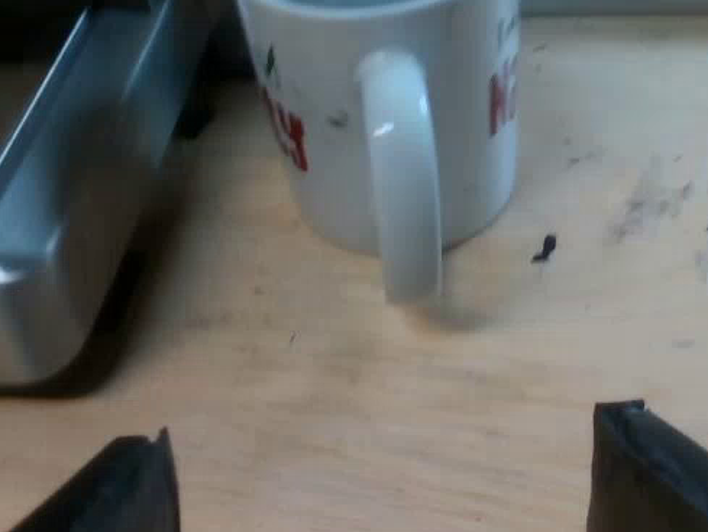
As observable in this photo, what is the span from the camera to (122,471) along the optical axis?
100 millimetres

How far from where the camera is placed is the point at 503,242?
0.296m

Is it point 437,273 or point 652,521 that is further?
point 437,273

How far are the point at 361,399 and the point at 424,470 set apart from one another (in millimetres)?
30

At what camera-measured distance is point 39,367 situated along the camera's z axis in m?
0.257

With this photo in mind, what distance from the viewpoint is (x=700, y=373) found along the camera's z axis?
253 mm

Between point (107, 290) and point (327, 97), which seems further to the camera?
point (107, 290)

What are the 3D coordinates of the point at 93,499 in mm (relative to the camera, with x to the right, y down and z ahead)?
(-27, 24, 92)

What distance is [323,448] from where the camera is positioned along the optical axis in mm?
250

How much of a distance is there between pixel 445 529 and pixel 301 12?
0.140 meters

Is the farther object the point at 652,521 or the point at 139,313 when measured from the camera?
the point at 139,313

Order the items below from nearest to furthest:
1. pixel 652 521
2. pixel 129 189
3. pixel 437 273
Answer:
pixel 652 521
pixel 437 273
pixel 129 189

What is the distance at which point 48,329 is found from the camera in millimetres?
252

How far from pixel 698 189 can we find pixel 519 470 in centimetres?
12.6

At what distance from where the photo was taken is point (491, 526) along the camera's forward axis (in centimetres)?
22.9

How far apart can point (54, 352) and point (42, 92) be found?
0.085 metres

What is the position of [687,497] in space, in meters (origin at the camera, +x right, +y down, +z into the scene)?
(0.034, 0.023, 0.089)

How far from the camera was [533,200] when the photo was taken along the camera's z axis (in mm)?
308

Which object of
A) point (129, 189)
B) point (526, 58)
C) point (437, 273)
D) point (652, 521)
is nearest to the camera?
point (652, 521)

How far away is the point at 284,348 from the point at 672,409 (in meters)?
0.115

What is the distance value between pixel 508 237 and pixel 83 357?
14.4 cm

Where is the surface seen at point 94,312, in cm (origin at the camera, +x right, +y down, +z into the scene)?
(-7.8, 1.4, 26.7)

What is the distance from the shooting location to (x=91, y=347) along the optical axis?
285mm
